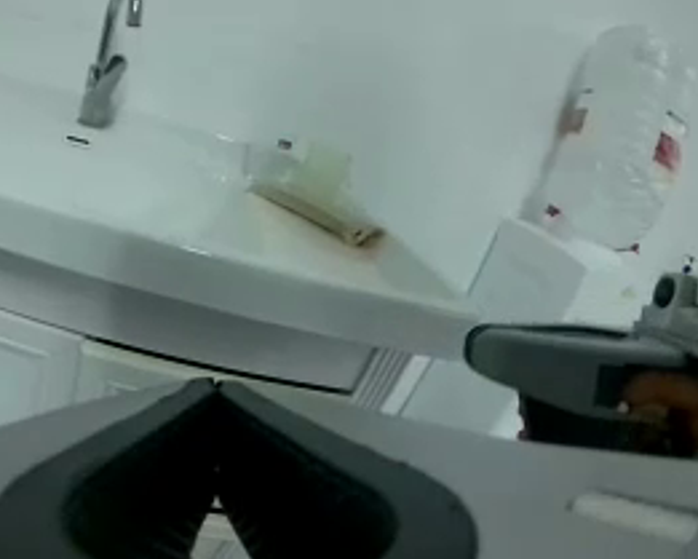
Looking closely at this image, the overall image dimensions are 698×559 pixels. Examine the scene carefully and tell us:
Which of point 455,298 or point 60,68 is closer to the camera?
point 455,298

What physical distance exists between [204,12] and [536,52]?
717 millimetres

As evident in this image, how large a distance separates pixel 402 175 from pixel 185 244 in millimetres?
647

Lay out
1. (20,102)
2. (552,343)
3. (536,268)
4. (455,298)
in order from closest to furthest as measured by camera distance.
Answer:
(552,343)
(455,298)
(20,102)
(536,268)

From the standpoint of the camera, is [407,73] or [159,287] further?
[407,73]

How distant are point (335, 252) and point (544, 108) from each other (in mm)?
702

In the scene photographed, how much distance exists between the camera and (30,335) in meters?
0.321

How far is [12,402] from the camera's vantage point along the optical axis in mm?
353

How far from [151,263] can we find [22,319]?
17.5 centimetres

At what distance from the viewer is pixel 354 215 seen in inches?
23.28

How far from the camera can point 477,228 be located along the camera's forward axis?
0.979 m

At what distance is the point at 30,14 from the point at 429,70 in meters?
0.795

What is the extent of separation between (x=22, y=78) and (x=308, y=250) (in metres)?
0.642

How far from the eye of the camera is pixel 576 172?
2.836 feet

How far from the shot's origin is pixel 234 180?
2.006 ft

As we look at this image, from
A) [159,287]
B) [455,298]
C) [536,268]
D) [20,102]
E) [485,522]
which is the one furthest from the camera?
[536,268]

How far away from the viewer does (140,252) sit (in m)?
0.273

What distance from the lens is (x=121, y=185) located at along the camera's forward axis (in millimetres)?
421

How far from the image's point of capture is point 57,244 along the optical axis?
0.249 metres

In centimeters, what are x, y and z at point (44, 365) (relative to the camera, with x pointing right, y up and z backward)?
(-30.2, -10.5, -34.1)

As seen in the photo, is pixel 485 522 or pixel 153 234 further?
pixel 153 234

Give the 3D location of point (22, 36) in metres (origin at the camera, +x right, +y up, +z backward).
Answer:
(-0.577, 0.439, -0.483)

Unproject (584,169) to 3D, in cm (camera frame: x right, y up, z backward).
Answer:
(50.9, 20.7, -84.3)
